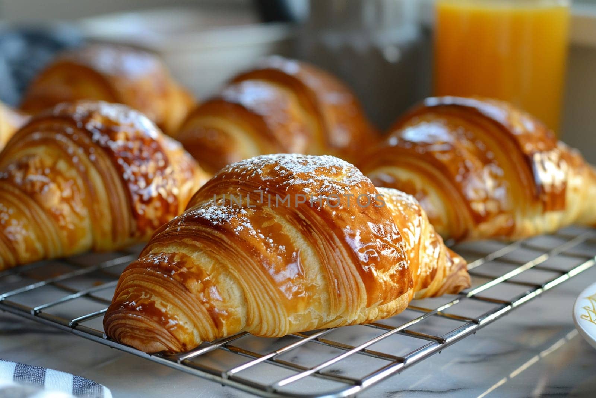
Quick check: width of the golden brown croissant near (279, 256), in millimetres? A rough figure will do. Around 66 mm.
